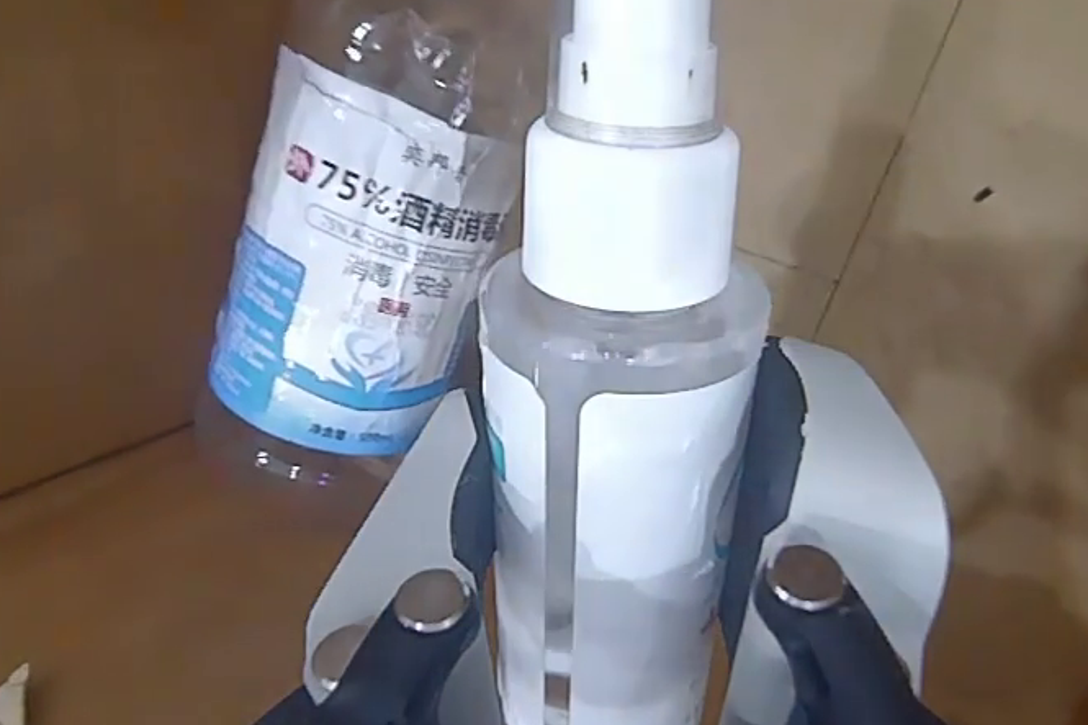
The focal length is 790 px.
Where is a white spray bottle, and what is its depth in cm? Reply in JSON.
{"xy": [624, 329], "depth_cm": 9.6}
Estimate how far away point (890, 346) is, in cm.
21.3
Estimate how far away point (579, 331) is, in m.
0.096
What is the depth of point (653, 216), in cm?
9.2
